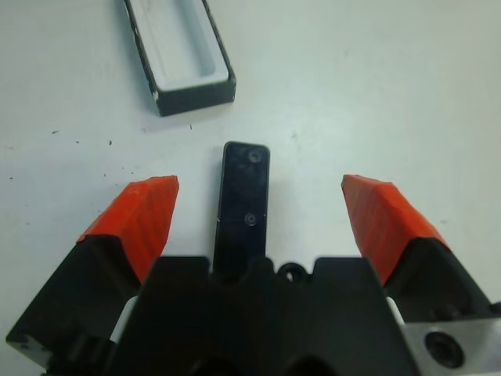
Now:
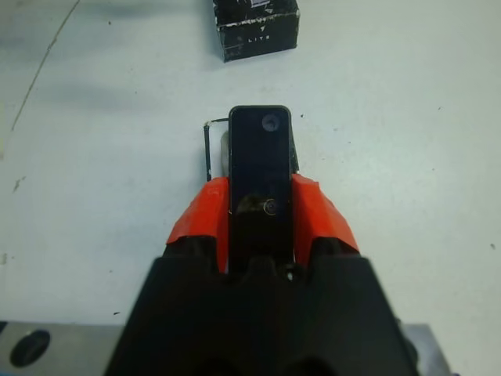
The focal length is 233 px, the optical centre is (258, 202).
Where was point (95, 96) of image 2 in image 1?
out of view
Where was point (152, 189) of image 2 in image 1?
[64, 36]
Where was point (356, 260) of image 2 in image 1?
on the gripper
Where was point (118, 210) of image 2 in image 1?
[31, 58]
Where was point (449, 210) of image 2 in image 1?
[324, 37]
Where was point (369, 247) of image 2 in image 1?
[271, 66]
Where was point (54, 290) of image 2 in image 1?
out of view
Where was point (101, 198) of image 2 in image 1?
[10, 52]
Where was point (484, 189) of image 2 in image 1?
[346, 23]
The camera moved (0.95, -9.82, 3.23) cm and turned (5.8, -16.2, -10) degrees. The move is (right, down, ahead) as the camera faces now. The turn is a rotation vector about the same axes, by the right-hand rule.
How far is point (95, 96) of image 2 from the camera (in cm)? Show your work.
In image 1: out of view, so can't triangulate
Depth ≈ 17.6 cm
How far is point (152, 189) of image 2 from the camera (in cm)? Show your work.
In image 1: (64, 36)
Lens distortion: too large to triangulate
Depth ≈ 15.1 cm
